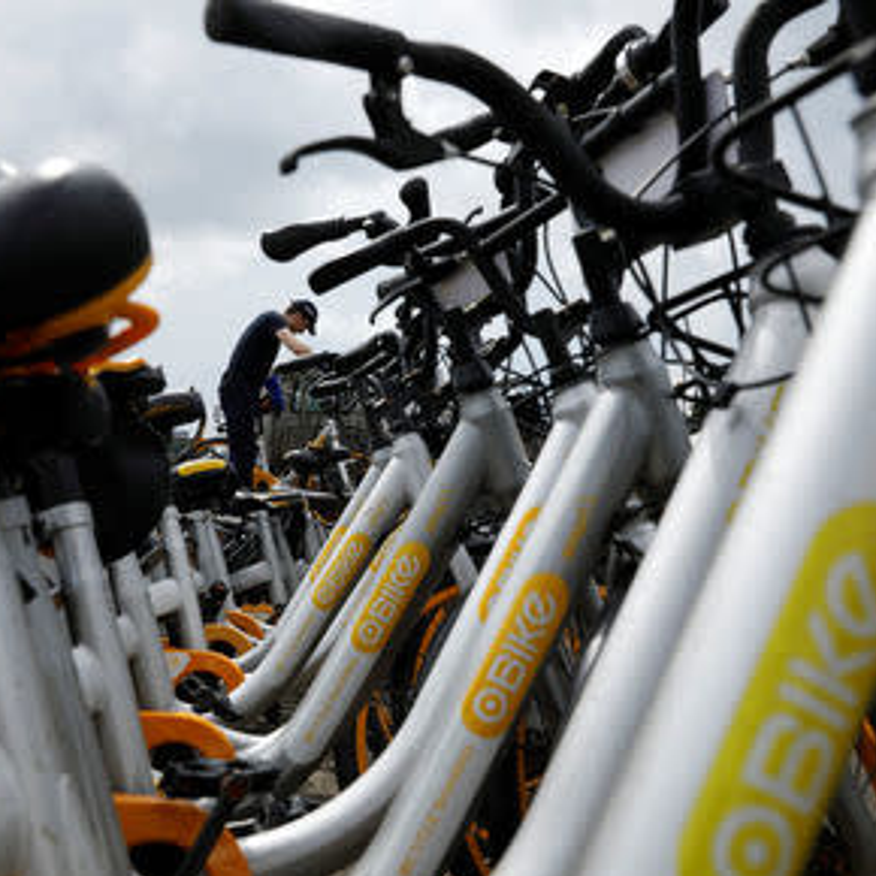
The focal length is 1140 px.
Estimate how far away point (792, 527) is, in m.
0.509
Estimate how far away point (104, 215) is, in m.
0.635
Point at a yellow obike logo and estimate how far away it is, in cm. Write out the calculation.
Pixel: (515, 657)
Edge pixels: (475, 732), (554, 575)
Size in pixels = sqrt((554 - 475)^2 + (732 - 575)^2) = 176 px
Actual size ≈ 13.3 cm
Depth = focal length * actual size / size in pixels = 1140 * 13.3 / 176 = 86.1 cm
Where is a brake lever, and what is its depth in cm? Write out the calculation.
Pixel: (397, 134)
Edge pixels: (279, 161), (493, 128)
Size in pixels = sqrt((493 - 279)^2 + (161 - 128)^2) = 217 px
Actual size ≈ 12.6 cm
Depth = focal length * actual size / size in pixels = 1140 * 12.6 / 217 = 66.2 cm
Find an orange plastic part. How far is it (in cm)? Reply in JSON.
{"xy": [74, 318], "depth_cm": 65.4}
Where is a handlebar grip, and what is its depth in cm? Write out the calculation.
Pixel: (370, 258)
Edge pixels: (309, 285), (436, 225)
Size in pixels = sqrt((436 - 309)^2 + (285 - 225)^2) = 140 px
Actual size ≈ 13.2 cm
Depth = focal length * actual size / size in pixels = 1140 * 13.2 / 140 = 107.5 cm
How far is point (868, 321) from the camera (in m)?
0.514
